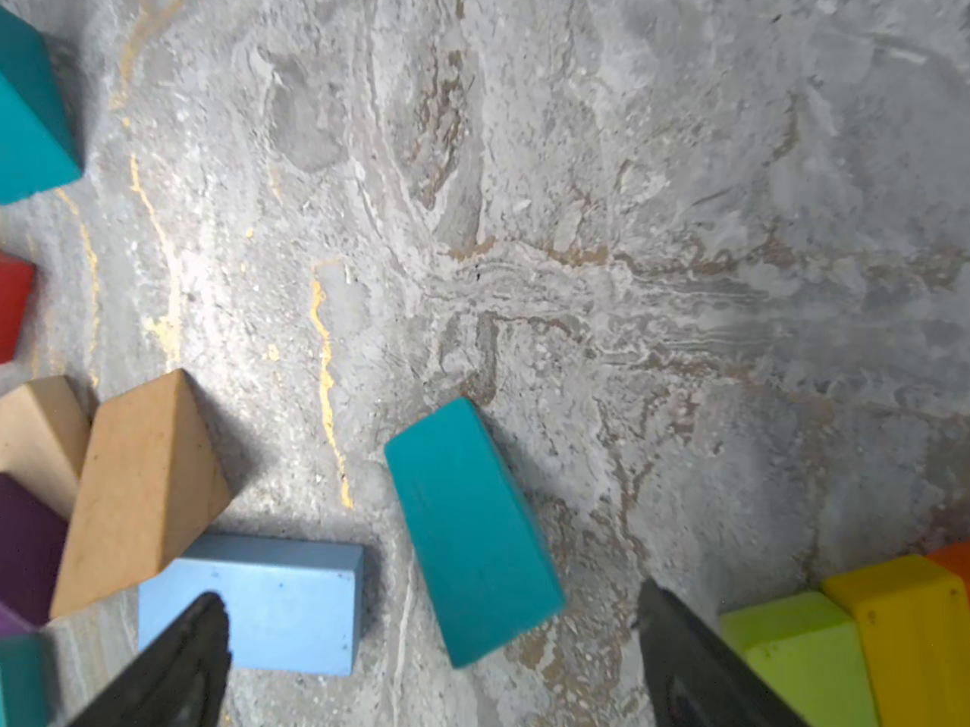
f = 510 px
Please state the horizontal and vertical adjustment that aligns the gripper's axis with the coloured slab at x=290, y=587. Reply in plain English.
Aligning the claw with the coloured slab at x=290, y=587 in the end effector's frame takes 1.6 inches to the left and 1.2 inches down.
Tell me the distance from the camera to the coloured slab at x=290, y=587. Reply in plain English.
The coloured slab at x=290, y=587 has a depth from the camera of 5.4 inches.
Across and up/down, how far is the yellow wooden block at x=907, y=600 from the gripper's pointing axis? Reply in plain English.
To line the gripper up with the yellow wooden block at x=907, y=600 in its own frame, it should move 4.9 inches to the right and 1.2 inches down.
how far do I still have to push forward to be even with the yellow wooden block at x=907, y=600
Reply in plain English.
The approach-axis offset between the TCP and the yellow wooden block at x=907, y=600 is 1.1 inches.
